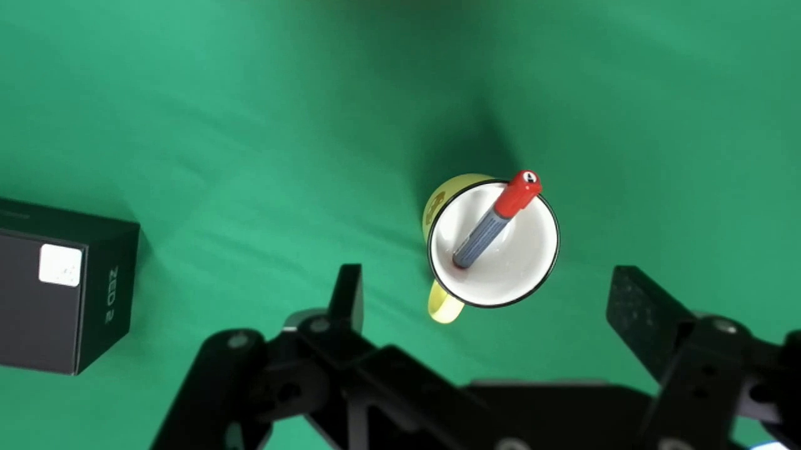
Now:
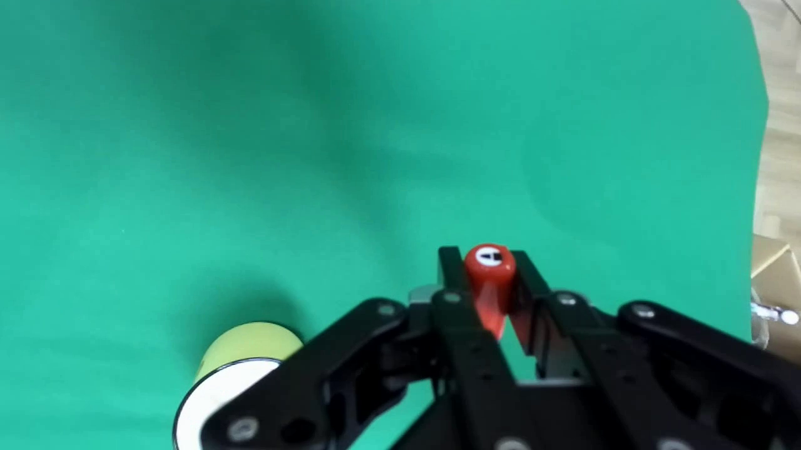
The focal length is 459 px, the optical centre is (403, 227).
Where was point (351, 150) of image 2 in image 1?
[619, 33]
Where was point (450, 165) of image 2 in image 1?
[707, 73]
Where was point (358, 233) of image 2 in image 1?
[599, 118]
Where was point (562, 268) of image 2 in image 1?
[785, 211]
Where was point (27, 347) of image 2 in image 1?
[307, 142]
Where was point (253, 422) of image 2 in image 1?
on the gripper
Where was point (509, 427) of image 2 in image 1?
on the gripper
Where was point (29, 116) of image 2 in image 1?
out of view
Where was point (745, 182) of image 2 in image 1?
out of view
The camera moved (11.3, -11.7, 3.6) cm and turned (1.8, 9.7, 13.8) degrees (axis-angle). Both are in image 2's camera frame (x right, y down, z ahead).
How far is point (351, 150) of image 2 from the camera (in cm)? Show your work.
Match in image 1: (619, 33)
Lens distortion: small
With the camera's turn undone = (619, 33) rotated by (-1.8, -9.7, -13.8) degrees = (483, 26)
Parallax in x = 483 - 351 = 132 px
Pixels from centre = 483 - 403 = 80 px
Depth = (focal length × move right - pixels from centre × move ahead) / parallax = (459 × 11.3 - 80 × 3.6) / 132 = (5186.7 - 288) / 132 = 4898.7 / 132 = 37.1 cm
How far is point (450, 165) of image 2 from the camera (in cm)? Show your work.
Match in image 1: (707, 73)
Lens distortion: small
With the camera's turn undone = (707, 73) rotated by (-1.8, -9.7, -13.8) degrees = (566, 48)
Parallax in y = 48 - 165 = -117 px
Pixels from centre = 48 - 227 = -179 px
Depth = (focal length × move down - pixels from centre × move ahead) / parallax = (459 × (-11.7) - (-179) × 3.6) / (-117) = (-5370.3 - (-644.4)) / (-117) = -4725.9 / (-117) = 40.4 cm
